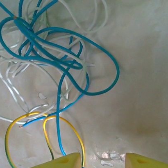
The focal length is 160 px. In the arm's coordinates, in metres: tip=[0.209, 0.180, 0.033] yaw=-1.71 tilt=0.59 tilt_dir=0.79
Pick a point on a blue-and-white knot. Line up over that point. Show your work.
Blue-and-white knot: at (26, 32)
Spot straight below the gripper: (119, 146)
Error right in the picture ≈ -0.048 m
Error up in the picture ≈ 0.075 m
Picture right, in the arm's axes = (cos(yaw), sin(yaw)) = (cos(-1.71), sin(-1.71)) = (-0.139, -0.990)
Picture up, in the arm's axes = (-sin(yaw), cos(yaw)) = (0.990, -0.139)
Move = error right * picture right + error up * picture up = -0.048 * (-0.139, -0.990) + 0.075 * (0.990, -0.139) = (0.081, 0.037) m
Target = tip + move = (0.209, 0.180) + (0.081, 0.037) = (0.290, 0.217) m
Length of the move = sqrt(0.081^2 + 0.037^2) = 0.089 m
Lined up before the move (within 0.02 m)? 0.089 >= 0.02, so no
